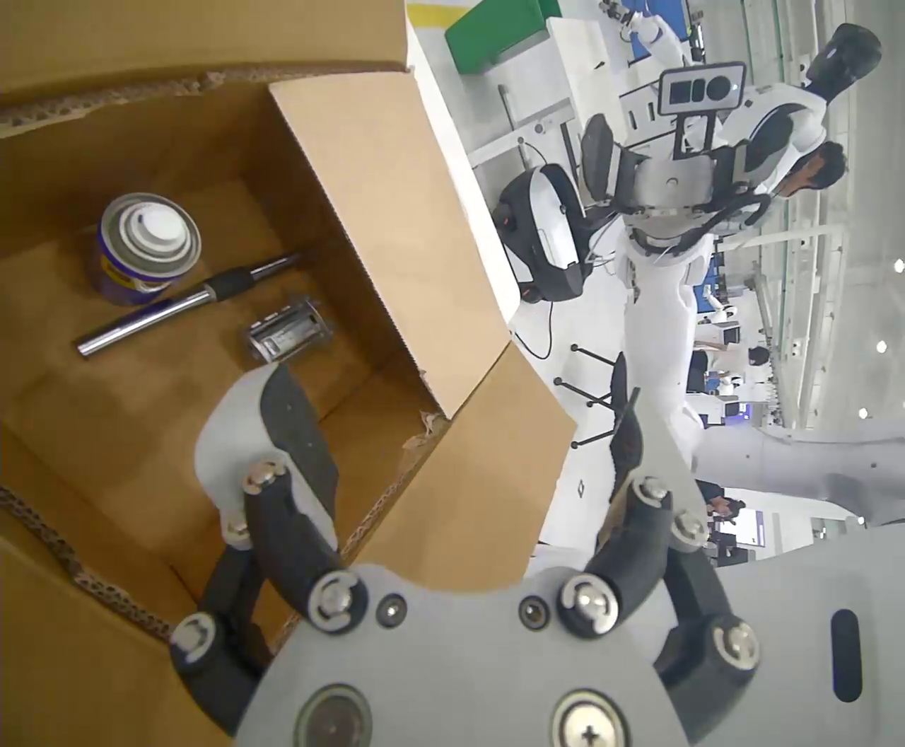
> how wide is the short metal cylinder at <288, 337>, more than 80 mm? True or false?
false
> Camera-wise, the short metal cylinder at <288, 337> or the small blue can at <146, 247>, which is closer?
the small blue can
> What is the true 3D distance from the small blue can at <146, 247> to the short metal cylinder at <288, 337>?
about 112 mm
